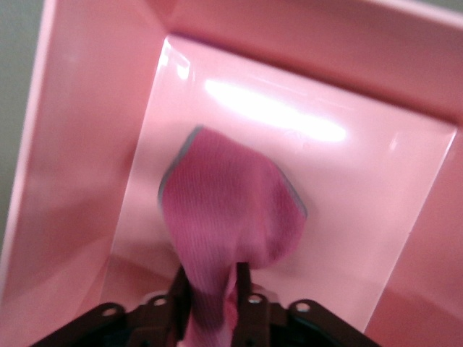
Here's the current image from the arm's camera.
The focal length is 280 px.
### In the eye-in-hand camera, how far vertically is the magenta-red cloth at x=231, y=210 from the gripper's approach line? (in centimeters) No need to be exact.
4 centimetres up

### What's the camera's distance to the magenta-red cloth at x=231, y=210? (in centimeters) No need to be exact.
around 16 centimetres

### how far sideways is the magenta-red cloth at x=231, y=210 from the tool tip
(in centimeters) No need to be exact.
1 centimetre right

